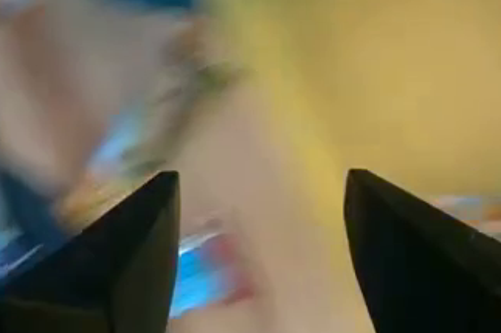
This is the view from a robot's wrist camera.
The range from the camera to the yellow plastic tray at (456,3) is 21.6 centimetres.
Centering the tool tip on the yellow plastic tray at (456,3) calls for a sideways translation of 9.4 centimetres to the right.
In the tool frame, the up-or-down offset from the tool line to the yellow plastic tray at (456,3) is 1.9 centimetres up.
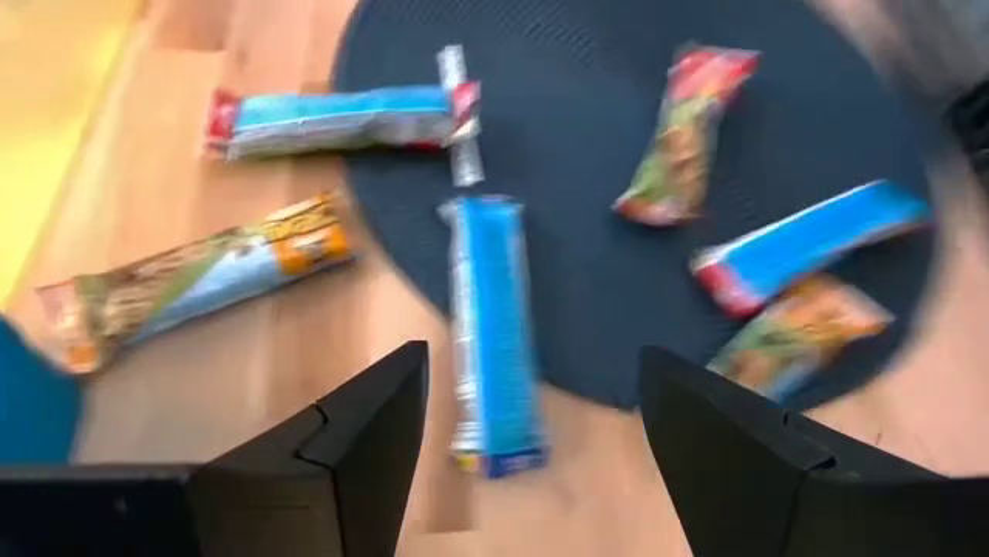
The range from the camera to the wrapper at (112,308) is 20.0 centimetres.
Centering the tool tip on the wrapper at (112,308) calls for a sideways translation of 16.7 centimetres to the left.
